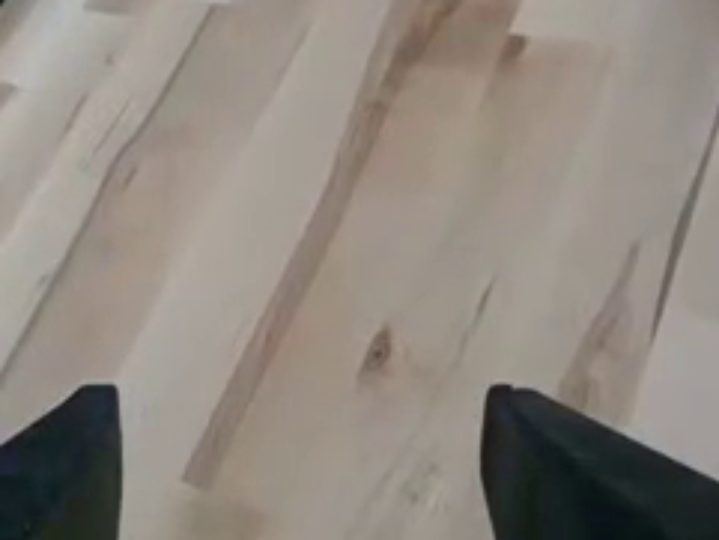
### Is the spot at (34,204) at a shallower depth than the spot at (690,189)?
a. Yes b. No
b

### Is the spot at (341,61) at a shallower depth than the spot at (377,326)?
a. Yes b. No
b

### Is the spot at (475,449) at a shallower depth than the spot at (40,90)?
a. Yes b. No
a

### 0.2 m: is the spot at (613,189) farther than that from the camera?
a. No b. Yes
b

